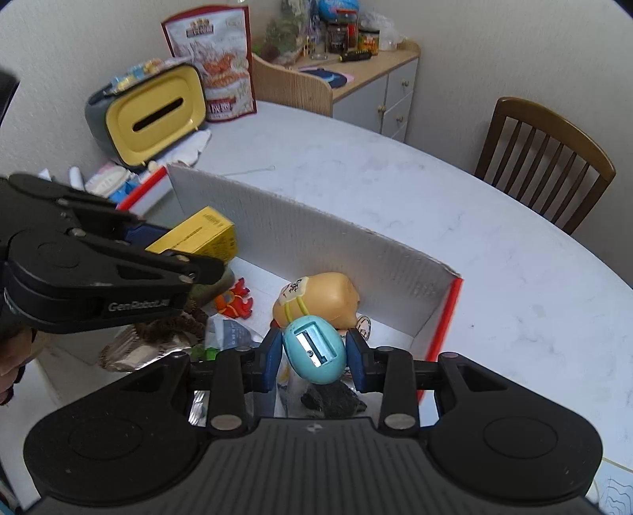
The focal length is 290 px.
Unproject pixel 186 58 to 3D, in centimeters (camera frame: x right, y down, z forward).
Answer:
(-20.7, -33.3, 36.4)

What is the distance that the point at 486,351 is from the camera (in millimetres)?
254

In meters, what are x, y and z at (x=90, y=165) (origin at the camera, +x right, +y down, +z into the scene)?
(-0.461, -0.202, 0.457)

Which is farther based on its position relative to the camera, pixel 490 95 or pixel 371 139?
pixel 490 95

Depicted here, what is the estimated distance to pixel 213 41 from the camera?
373mm

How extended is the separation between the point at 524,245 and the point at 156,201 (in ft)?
1.469

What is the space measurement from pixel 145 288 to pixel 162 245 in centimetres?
8.5

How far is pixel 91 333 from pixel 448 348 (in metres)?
0.351

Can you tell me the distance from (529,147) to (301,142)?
2.564ft

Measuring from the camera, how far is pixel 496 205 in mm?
370

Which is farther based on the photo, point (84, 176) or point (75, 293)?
point (84, 176)

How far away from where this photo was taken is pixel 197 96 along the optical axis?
0.426m

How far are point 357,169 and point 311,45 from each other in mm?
546

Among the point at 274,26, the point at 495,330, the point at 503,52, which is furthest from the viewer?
the point at 503,52

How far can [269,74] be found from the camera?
50.6 centimetres

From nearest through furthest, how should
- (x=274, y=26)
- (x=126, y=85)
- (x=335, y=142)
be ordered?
(x=126, y=85) → (x=335, y=142) → (x=274, y=26)

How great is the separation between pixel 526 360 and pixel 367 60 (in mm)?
787

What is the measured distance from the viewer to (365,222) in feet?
1.150

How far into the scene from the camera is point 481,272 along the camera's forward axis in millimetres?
308

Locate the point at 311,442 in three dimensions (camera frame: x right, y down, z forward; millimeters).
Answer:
(0, 35, 51)

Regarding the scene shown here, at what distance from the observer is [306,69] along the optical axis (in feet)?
1.966

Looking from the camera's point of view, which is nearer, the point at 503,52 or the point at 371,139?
the point at 371,139

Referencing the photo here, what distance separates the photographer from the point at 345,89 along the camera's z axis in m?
0.527
